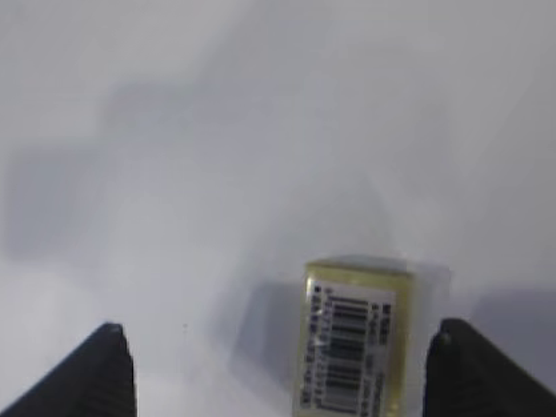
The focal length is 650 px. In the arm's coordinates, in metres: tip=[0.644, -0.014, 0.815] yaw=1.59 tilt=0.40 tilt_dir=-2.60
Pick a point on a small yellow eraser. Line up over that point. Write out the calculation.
Small yellow eraser: pixel (351, 340)
Spot straight below the gripper: (291, 312)
Offset right in the image ≈ 0.014 m
Offset up in the image ≈ -0.001 m
Image right, in the arm's axes = (cos(yaw), sin(yaw)) = (cos(1.59), sin(1.59)) = (-0.019, 1.000)
Image up, in the arm's axes = (-sin(yaw), cos(yaw)) = (-1.000, -0.019)
Move = offset right · image right + offset up · image up = 0.014 · (-0.019, 1.000) + (-0.001) · (-1.000, -0.019) = (0.001, 0.014) m
New position = tip + move = (0.644, -0.014) + (0.001, 0.014) = (0.645, 0.000) m
Length of the move = √(0.001² + 0.014²) = 0.014 m
Lined up already (within 0.02 m)? 0.014 < 0.02, so yes
